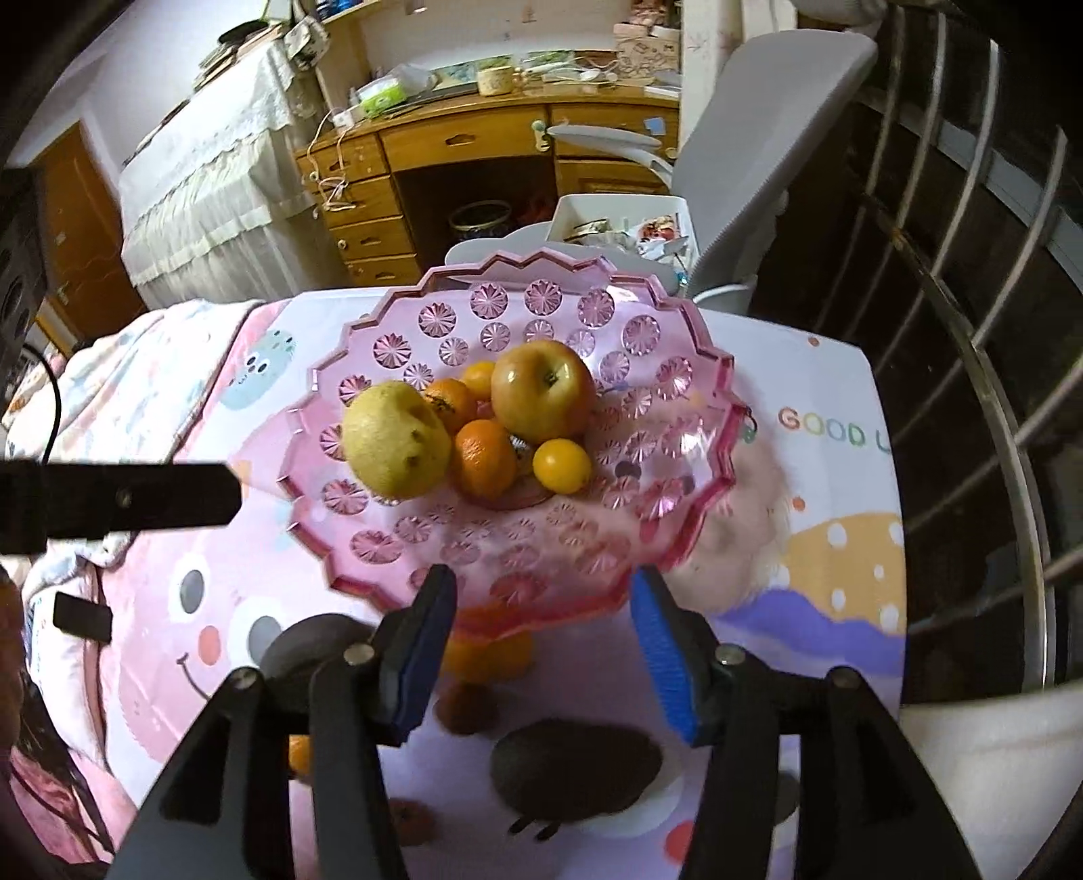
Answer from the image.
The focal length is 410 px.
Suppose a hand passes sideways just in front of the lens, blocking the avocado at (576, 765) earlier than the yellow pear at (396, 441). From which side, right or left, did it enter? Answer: Right
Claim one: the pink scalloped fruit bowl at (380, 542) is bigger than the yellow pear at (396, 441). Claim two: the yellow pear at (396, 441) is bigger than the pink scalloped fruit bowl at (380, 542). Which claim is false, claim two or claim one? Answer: Claim two
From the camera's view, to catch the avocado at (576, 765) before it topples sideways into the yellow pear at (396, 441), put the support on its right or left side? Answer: Left
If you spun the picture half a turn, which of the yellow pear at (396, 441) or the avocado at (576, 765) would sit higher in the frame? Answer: The avocado
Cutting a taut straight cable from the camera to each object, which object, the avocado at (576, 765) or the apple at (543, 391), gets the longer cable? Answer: The apple
